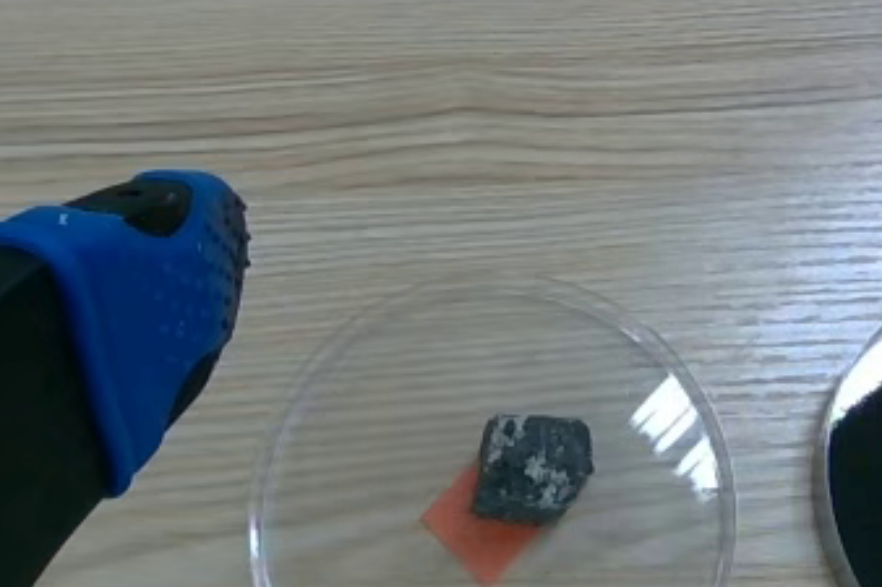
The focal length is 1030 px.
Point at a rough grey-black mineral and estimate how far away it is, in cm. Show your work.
Position in the image: (531, 457)
Edges: (477, 463), (589, 477)
Apparent span = √((589 - 477)² + (477 - 463)²) = 113 px
True span ≈ 2.1 cm
Distance = focal length · true span / apparent span = 1030 · 2.1 / 113 = 19.1 cm
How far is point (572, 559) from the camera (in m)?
0.193
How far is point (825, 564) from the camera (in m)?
0.192
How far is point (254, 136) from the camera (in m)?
0.238
